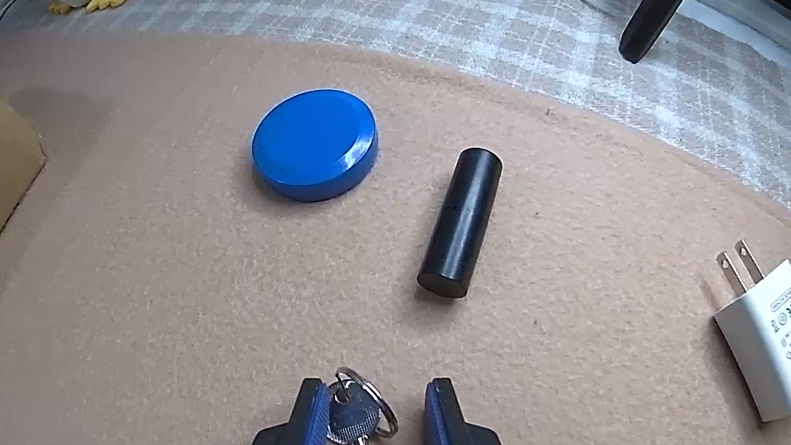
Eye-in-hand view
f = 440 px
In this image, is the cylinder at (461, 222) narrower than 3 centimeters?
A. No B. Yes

B

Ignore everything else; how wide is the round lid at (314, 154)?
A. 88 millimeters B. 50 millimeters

B

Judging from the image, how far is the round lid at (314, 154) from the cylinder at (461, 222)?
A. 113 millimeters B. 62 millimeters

B

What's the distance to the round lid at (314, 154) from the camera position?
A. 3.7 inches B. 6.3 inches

B

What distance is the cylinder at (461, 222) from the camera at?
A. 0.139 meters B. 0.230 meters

A

